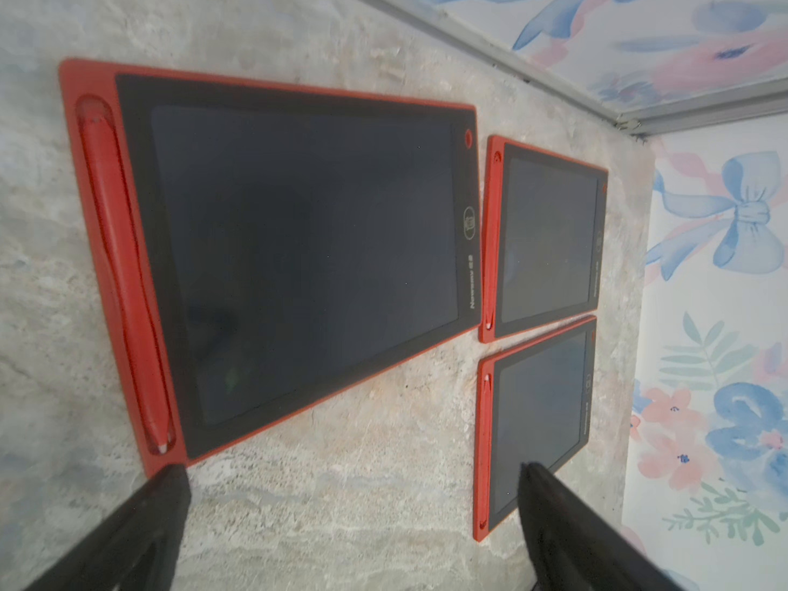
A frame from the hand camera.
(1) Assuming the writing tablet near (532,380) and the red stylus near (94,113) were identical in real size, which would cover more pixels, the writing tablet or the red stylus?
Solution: The red stylus
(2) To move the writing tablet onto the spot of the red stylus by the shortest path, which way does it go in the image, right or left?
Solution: Left
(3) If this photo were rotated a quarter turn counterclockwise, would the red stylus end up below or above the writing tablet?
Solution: Below
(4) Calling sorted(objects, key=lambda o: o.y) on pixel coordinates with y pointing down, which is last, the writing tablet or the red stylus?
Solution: The writing tablet
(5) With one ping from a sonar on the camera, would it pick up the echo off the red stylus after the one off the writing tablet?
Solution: No
